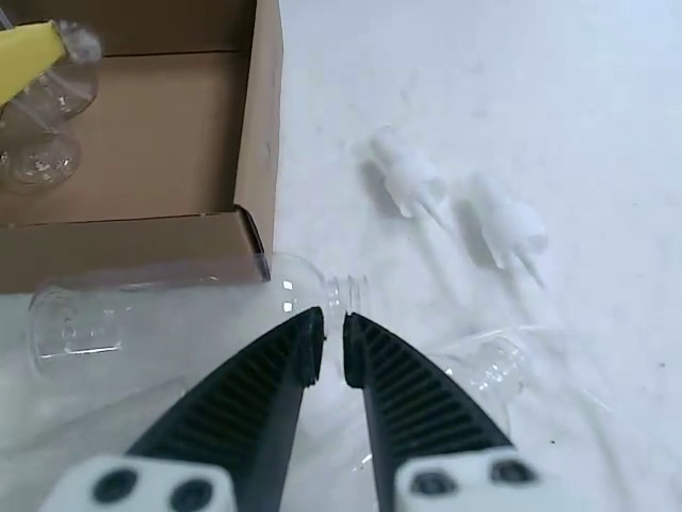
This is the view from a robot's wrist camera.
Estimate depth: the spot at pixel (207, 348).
about 7.8 in
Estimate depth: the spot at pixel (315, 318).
about 5.1 in
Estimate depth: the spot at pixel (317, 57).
about 11.6 in
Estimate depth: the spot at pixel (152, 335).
about 7.9 in
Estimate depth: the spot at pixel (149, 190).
about 9.3 in
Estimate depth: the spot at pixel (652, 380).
about 7.6 in
